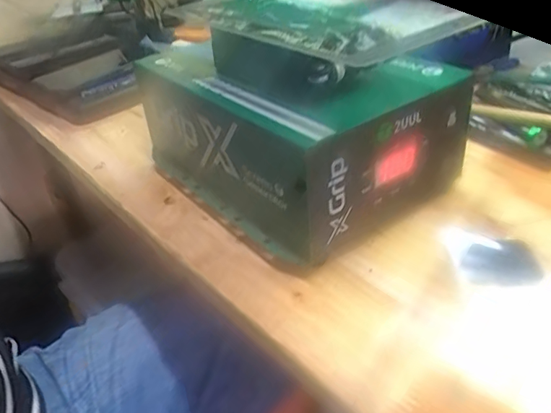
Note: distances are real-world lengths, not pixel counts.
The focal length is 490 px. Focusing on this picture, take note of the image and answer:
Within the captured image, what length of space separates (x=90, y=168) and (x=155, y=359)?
0.188 metres

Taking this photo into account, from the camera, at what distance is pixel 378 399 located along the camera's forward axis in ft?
0.771

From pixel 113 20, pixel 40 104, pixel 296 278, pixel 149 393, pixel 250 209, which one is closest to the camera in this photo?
pixel 296 278

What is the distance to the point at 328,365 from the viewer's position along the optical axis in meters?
0.256

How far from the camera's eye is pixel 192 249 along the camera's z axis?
13.44 inches

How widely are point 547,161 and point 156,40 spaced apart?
525 mm

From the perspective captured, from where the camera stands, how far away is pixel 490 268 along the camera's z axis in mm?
286

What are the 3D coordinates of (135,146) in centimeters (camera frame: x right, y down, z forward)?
(-14.1, -6.1, 49.4)

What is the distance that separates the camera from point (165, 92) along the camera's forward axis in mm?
384

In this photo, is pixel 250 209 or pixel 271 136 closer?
pixel 271 136

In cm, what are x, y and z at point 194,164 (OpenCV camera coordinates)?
(-6.3, -3.2, 38.3)

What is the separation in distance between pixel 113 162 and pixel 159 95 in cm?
10.0

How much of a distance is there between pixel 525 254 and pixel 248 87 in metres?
0.191

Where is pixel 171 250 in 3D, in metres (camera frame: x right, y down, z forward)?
(-0.074, 0.031, 0.347)

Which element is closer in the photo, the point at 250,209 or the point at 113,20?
the point at 250,209

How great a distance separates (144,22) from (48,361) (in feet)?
1.599

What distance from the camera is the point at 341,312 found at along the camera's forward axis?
0.285 m

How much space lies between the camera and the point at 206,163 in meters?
0.366

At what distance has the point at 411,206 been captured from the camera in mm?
351

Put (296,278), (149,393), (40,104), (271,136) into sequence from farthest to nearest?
(40,104)
(149,393)
(296,278)
(271,136)

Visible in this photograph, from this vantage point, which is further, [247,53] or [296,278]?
[247,53]

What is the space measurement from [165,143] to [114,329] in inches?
7.67

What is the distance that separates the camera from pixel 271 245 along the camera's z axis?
326 millimetres
